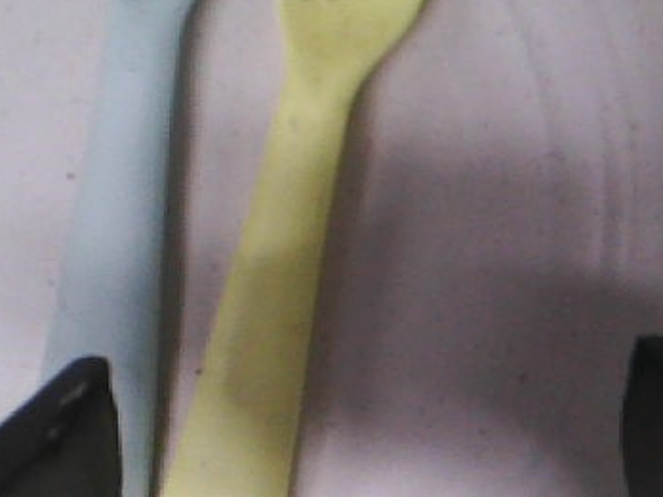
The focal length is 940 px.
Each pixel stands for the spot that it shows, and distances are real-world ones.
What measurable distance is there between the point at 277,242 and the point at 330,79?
0.091 ft

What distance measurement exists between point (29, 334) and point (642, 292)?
0.334ft

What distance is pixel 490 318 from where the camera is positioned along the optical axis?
0.159 m

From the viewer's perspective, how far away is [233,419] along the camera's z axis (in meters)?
0.157

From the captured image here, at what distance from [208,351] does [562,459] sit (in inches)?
2.37

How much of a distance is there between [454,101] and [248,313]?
0.160ft

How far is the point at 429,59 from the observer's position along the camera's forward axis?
0.155 meters

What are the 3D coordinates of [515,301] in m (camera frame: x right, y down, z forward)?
(0.031, 0.009, 0.158)

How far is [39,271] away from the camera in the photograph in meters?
0.163

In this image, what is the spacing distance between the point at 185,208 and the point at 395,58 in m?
0.044

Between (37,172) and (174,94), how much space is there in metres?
0.028

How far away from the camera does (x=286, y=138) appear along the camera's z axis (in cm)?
15.2

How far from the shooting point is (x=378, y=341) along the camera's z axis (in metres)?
0.162

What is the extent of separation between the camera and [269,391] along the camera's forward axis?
0.154 metres

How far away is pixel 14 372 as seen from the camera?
6.52 inches

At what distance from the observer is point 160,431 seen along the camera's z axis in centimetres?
16.6

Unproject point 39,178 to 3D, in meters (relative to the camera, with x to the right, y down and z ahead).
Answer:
(-0.050, -0.012, 0.162)

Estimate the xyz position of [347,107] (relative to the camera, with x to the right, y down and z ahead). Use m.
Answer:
(0.003, -0.023, 0.150)
